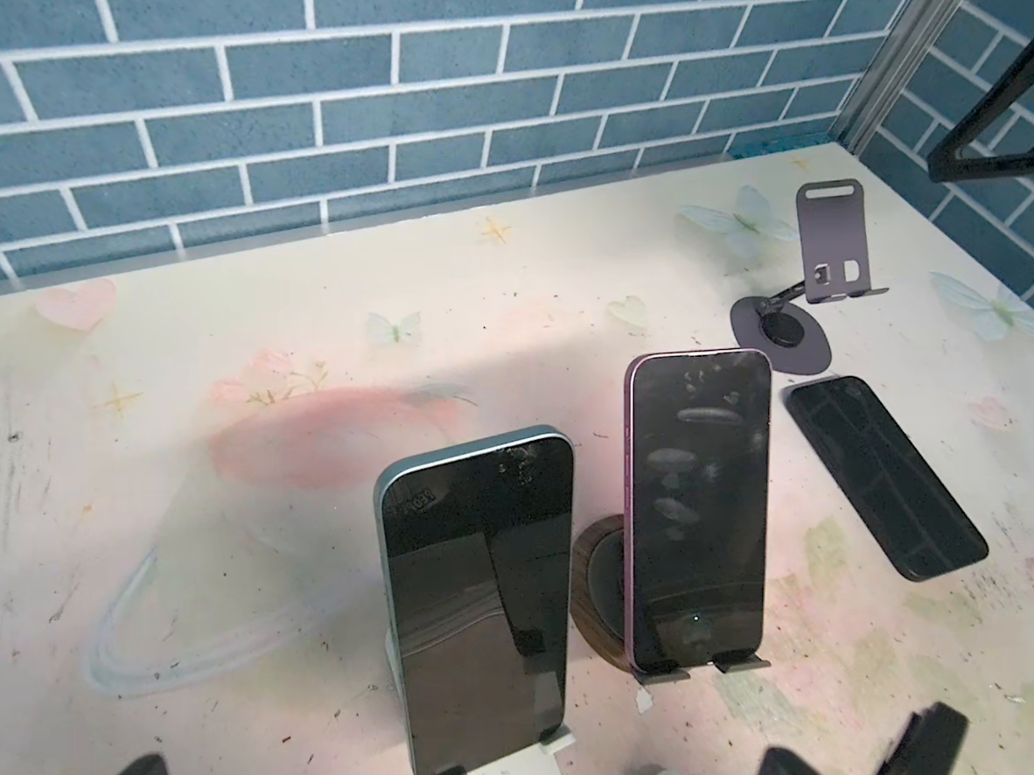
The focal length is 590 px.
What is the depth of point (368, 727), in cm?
29.7
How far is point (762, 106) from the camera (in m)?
0.61
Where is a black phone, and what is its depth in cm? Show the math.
Pixel: (699, 396)
Edges: (693, 665), (698, 351)
Size in the image = sqrt((698 - 693)^2 + (665 - 351)^2) = 314 px
Real size: about 14.3 cm
Distance = focal length * real size / size in the image = 590 * 14.3 / 314 = 26.9 cm
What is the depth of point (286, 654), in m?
0.31
